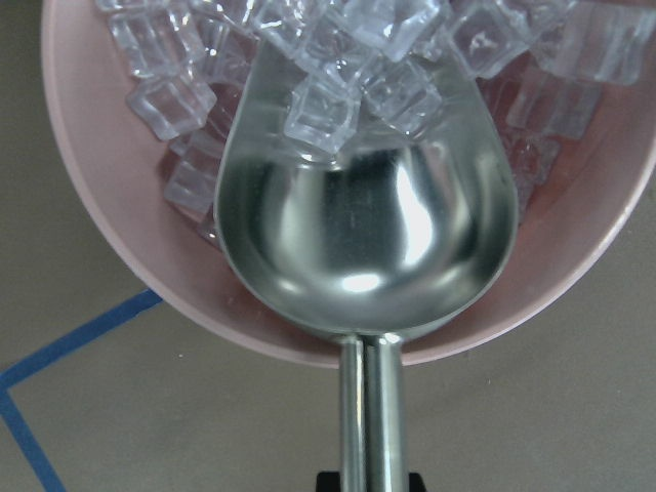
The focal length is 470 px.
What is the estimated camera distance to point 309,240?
0.160 metres

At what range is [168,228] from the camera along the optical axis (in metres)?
0.185

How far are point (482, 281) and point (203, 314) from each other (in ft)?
0.303

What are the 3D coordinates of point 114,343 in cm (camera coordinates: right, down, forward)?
(-11.7, 5.4, 25.7)

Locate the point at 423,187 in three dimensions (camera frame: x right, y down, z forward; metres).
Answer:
(0.033, -0.020, 0.164)

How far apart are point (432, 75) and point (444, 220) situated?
58mm

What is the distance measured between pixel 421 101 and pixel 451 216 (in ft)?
0.153

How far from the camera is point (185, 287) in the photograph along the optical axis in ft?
0.547

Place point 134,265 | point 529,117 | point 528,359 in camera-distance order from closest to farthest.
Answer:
point 134,265 < point 529,117 < point 528,359

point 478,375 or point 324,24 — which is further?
point 478,375

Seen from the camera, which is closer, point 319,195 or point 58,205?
point 319,195

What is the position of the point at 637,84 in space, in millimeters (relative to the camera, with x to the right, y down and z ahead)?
(108, -56, 165)

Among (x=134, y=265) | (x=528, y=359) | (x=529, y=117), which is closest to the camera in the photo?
(x=134, y=265)

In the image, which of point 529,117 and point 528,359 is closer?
point 529,117

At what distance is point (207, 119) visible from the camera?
19.8cm

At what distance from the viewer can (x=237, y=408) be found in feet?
0.843

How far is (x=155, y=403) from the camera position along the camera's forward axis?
25.8 cm

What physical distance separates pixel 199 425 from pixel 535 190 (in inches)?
8.15

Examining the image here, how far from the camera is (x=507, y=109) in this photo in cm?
19.6

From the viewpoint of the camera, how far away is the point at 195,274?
0.176 metres

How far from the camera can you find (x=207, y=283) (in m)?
0.175

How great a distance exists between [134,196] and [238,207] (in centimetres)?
4.8

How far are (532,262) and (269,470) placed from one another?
7.07 inches
